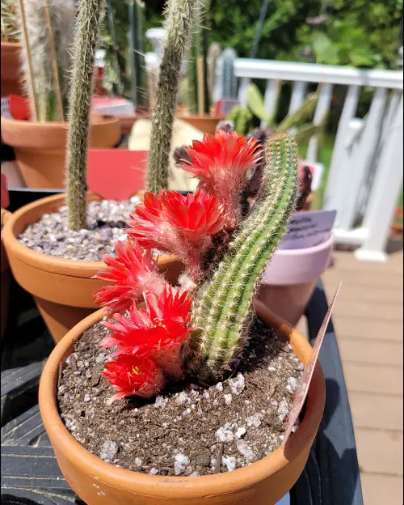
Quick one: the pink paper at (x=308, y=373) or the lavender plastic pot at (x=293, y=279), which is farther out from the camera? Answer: the lavender plastic pot
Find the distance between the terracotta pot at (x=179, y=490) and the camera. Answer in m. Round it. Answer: 0.27 meters
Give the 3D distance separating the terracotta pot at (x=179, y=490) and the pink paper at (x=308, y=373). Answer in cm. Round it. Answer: 8 centimeters
